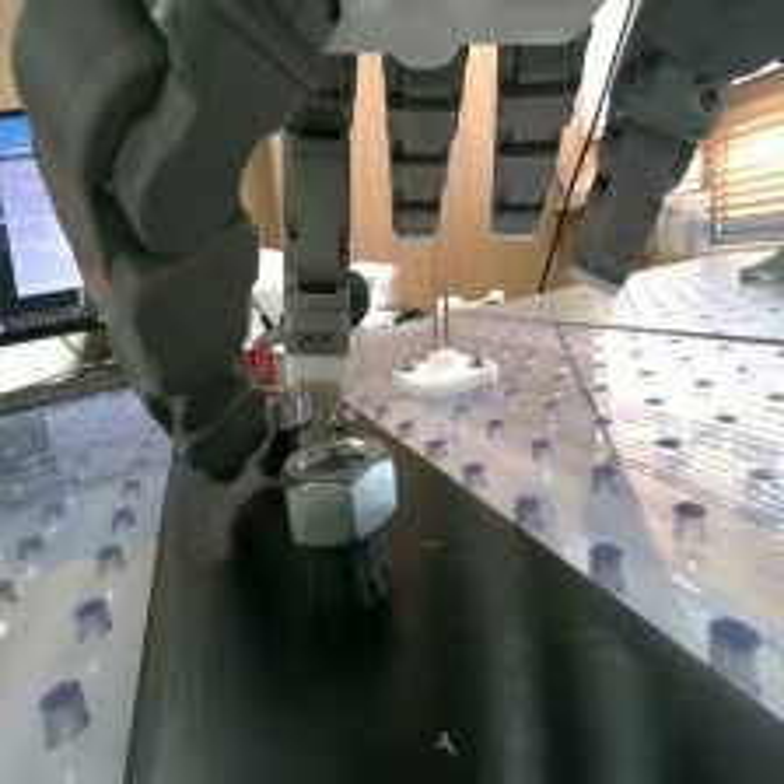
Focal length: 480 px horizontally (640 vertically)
gripper opening for the nut near (x=337, y=491) - 0.018 m.
